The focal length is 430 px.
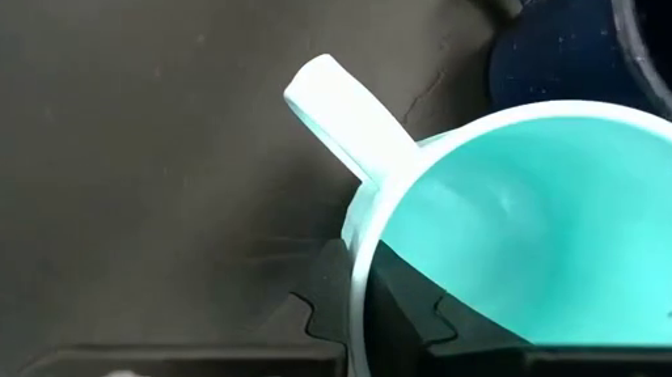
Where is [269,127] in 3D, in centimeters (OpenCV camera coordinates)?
(-3.2, -2.9, 19.9)

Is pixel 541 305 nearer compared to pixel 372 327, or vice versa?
pixel 372 327

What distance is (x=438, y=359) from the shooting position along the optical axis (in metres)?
0.055

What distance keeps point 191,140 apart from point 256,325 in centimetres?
9.1

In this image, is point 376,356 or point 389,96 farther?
point 389,96

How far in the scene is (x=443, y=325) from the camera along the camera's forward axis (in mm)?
64

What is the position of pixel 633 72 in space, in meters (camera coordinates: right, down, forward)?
(0.089, -0.035, 0.131)

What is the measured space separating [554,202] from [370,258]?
0.257 ft

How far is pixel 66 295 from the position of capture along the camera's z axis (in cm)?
18.2

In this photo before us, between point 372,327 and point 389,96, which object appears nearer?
point 372,327

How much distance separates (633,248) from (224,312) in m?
0.157

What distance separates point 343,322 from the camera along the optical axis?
0.065 m

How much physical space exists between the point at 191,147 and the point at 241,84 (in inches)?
1.49

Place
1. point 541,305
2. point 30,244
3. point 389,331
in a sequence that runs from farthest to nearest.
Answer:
point 30,244
point 541,305
point 389,331

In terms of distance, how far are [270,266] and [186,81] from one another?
95 millimetres

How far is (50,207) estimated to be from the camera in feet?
0.599

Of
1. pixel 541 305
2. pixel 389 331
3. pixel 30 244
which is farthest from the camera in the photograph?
pixel 30 244

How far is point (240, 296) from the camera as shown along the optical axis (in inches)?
7.66

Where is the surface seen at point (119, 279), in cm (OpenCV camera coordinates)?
(-9.8, 4.1, 18.6)

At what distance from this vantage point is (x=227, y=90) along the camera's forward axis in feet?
0.646

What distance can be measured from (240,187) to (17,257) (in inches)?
4.07

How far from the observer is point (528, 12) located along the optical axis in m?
0.192

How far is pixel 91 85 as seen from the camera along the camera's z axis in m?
0.187
